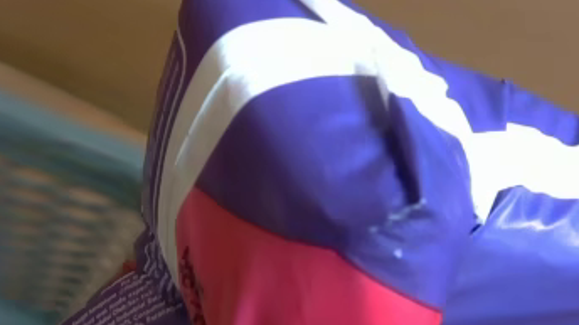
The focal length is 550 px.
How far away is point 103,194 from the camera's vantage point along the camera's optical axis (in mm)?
344

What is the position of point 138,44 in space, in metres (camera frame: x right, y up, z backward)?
(-0.159, 0.124, -0.568)

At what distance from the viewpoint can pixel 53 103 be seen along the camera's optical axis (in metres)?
0.638

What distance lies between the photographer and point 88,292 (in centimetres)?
44.3

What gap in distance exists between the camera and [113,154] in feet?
1.069

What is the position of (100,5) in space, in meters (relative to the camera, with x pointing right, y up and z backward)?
(-0.189, 0.156, -0.534)

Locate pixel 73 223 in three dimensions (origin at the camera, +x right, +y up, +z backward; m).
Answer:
(-0.147, -0.041, -0.373)

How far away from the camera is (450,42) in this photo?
0.501m

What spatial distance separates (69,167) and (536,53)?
40.8 centimetres

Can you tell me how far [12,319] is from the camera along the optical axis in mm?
487

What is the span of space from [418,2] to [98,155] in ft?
0.990

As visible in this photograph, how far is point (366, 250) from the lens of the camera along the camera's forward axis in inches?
2.61

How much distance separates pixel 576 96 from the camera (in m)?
0.531

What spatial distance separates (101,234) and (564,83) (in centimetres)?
43.6

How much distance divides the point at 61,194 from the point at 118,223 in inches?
1.60

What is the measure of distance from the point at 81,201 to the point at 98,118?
334mm

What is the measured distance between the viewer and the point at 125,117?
0.667 metres

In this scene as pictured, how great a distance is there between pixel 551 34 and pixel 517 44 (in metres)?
0.029
